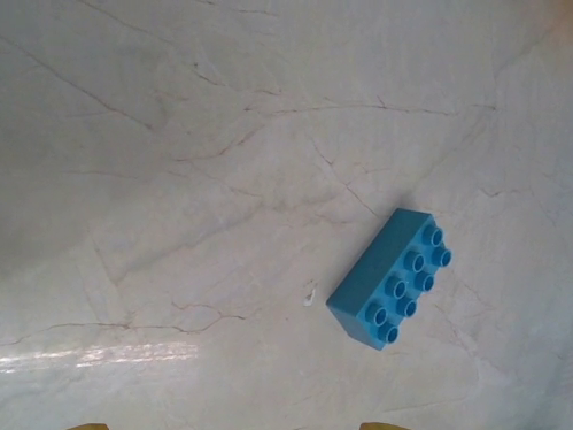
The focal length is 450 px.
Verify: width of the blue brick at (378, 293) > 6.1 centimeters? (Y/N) N
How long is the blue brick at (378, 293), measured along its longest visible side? Somewhere around 6.7 centimeters.
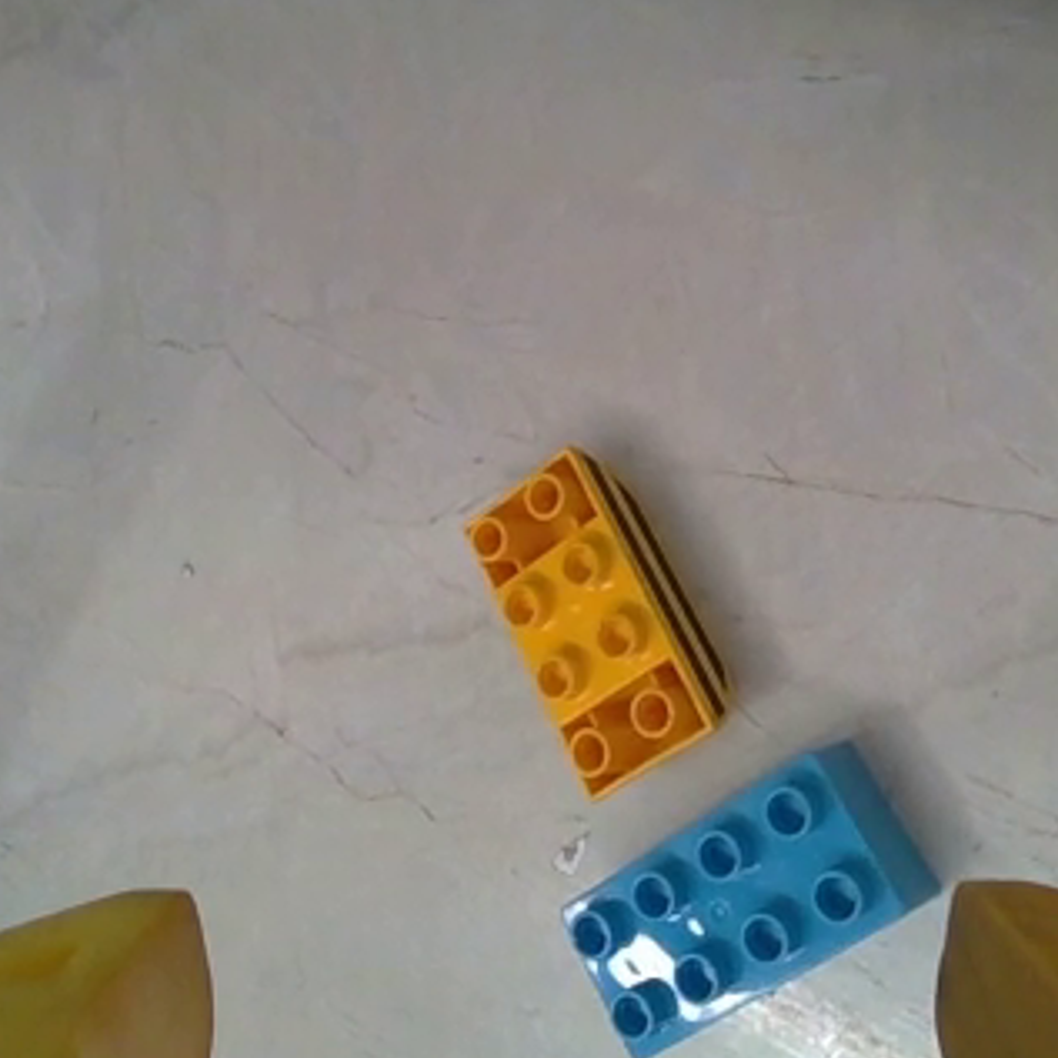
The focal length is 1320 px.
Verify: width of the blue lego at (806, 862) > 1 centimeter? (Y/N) Y
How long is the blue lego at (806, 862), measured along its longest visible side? Somewhere around 6.6 centimeters.
